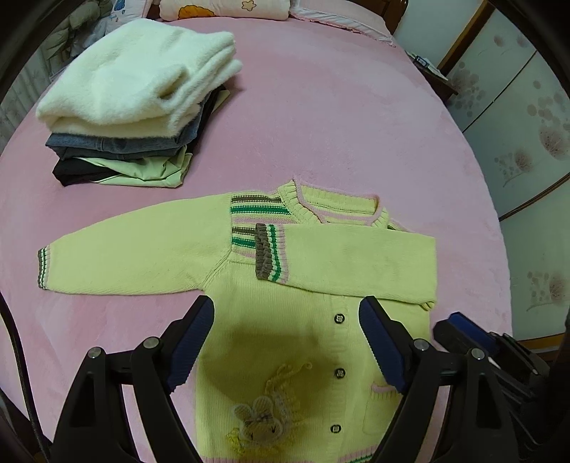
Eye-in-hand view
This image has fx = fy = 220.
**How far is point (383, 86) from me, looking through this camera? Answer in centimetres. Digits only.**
50.1

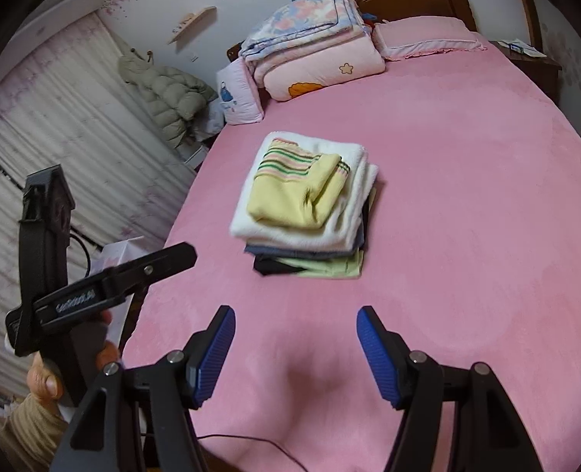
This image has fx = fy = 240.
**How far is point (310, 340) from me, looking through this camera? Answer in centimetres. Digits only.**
44.6

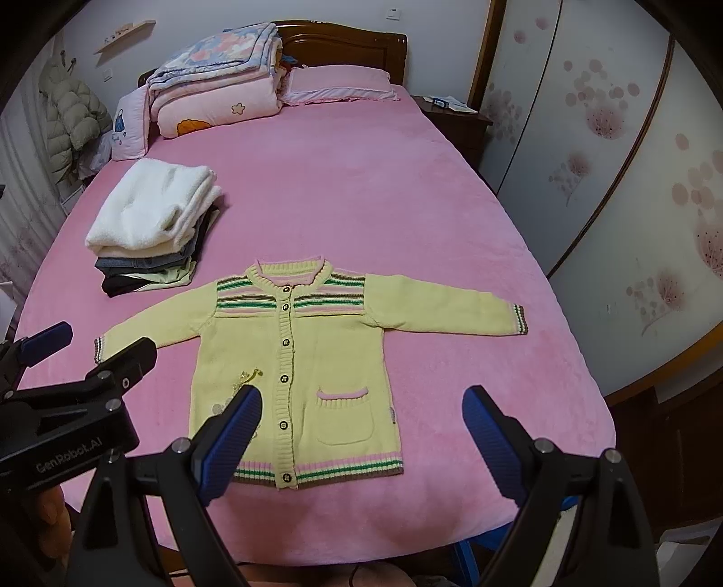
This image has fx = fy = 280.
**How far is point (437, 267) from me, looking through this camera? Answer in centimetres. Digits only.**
55.6

